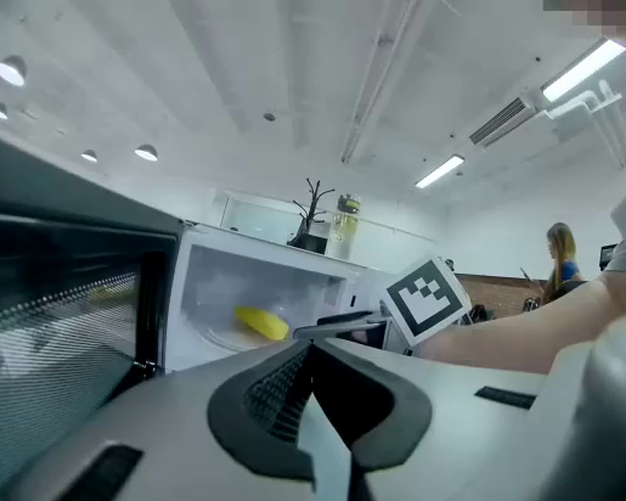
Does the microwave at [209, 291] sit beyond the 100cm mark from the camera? No.
